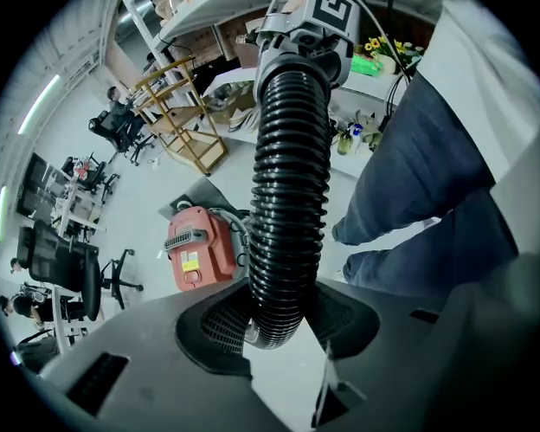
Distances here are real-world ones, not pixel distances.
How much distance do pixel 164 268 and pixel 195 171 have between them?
85.3cm

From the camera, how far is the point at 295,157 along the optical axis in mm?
54

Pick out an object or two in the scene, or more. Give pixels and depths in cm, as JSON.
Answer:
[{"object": "red vacuum cleaner", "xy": [195, 254], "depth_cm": 33.3}]

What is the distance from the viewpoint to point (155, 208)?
106.0 cm

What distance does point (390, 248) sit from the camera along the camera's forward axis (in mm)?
578

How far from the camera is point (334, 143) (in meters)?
0.646

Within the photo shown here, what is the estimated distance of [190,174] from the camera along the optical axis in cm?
108.4

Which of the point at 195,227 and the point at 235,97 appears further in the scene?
the point at 235,97

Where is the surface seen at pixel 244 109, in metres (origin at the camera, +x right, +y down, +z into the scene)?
(-0.215, -0.861, 0.881)

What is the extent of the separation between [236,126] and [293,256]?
1066 mm

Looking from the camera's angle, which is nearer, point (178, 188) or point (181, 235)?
point (181, 235)

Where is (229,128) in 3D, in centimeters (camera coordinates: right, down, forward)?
(-31.0, -66.1, 86.7)

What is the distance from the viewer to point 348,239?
0.483 m

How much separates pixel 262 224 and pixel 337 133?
82.8 cm

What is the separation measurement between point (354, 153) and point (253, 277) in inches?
31.99

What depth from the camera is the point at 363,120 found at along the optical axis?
0.686 m

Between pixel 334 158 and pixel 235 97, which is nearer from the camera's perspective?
pixel 334 158

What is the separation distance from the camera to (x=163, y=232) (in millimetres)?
935
